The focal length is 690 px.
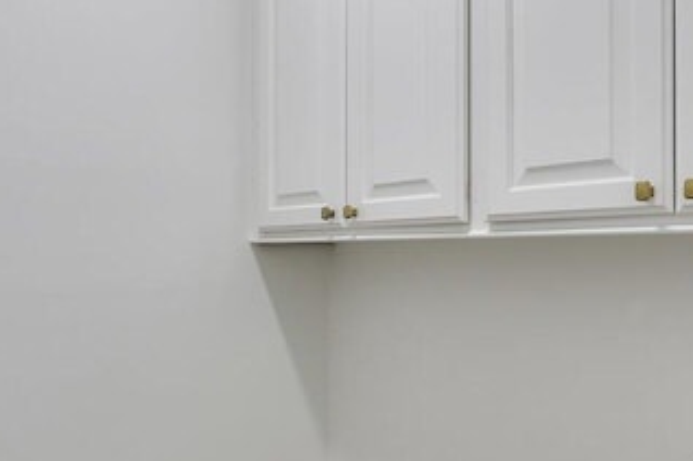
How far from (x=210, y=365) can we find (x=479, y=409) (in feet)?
2.31

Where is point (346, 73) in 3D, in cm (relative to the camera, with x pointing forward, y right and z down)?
(162, 0, -36)

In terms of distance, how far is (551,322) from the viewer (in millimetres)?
1608

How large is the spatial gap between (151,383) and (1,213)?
55 centimetres

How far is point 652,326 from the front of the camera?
1448mm

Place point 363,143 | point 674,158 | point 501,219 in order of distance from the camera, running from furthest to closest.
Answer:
1. point 363,143
2. point 501,219
3. point 674,158

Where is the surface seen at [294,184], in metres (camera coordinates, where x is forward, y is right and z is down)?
(1.76, -0.14, -0.11)

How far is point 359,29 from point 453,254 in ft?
2.00

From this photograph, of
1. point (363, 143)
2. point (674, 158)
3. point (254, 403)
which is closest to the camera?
point (674, 158)

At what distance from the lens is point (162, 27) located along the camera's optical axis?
1.75 metres

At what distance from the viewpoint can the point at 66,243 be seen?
5.11ft

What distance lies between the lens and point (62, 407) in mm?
1535

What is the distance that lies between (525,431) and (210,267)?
0.89m

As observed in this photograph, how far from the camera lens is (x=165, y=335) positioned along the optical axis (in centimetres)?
173

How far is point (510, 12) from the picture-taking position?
4.31ft

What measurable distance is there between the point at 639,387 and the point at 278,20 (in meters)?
1.22

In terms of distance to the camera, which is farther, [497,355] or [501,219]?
[497,355]

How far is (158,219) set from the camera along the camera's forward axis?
1.72 m

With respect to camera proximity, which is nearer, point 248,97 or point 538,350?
point 538,350

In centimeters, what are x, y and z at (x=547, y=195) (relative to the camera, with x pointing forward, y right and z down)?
(124, 35, -6)

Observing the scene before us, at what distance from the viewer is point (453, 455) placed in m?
1.79

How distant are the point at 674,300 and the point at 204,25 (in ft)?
4.25
